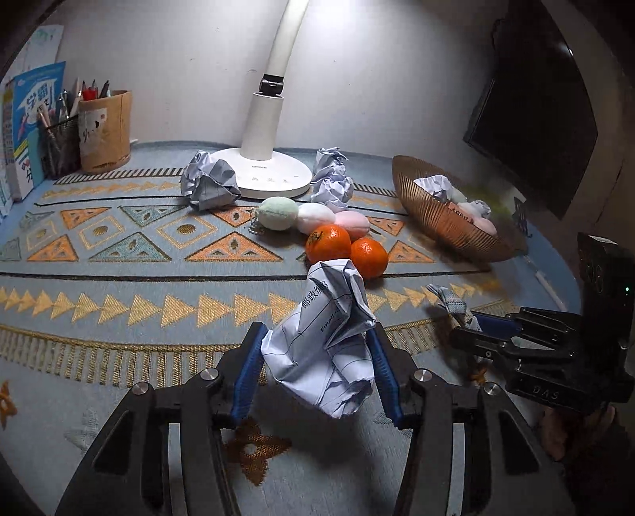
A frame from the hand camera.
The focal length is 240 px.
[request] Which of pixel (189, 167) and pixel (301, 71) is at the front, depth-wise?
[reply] pixel (189, 167)
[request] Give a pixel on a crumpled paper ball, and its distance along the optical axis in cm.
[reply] (326, 341), 10.3 centimeters
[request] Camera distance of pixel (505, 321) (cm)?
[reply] 15.9 centimeters
